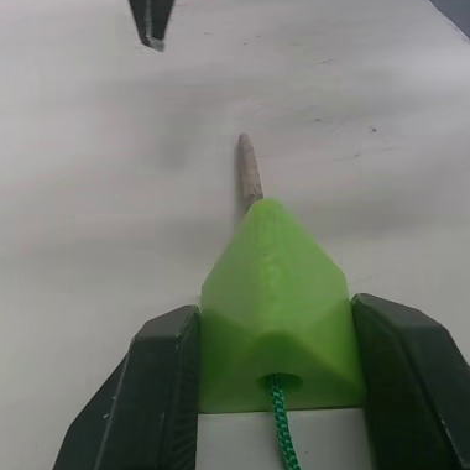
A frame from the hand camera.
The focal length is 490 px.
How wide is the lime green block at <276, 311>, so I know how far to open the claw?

About 1.2 in

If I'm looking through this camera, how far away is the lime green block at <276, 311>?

About 3.1 in

